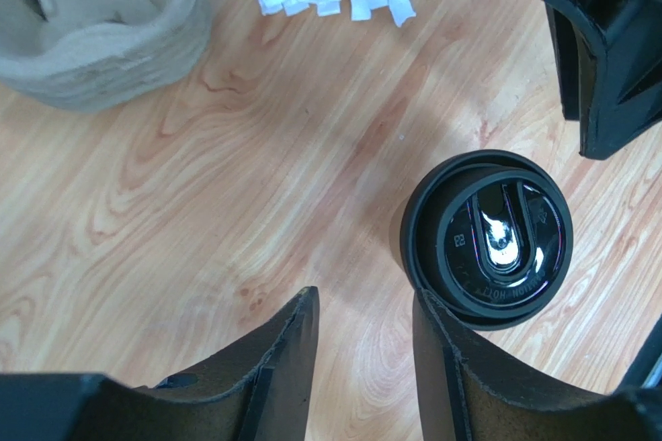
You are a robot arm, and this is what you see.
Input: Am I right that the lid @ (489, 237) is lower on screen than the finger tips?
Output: No.
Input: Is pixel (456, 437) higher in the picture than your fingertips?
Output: No.
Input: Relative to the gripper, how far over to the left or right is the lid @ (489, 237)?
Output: 5.6 cm right.
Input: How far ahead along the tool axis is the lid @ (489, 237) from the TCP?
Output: 5.0 cm.
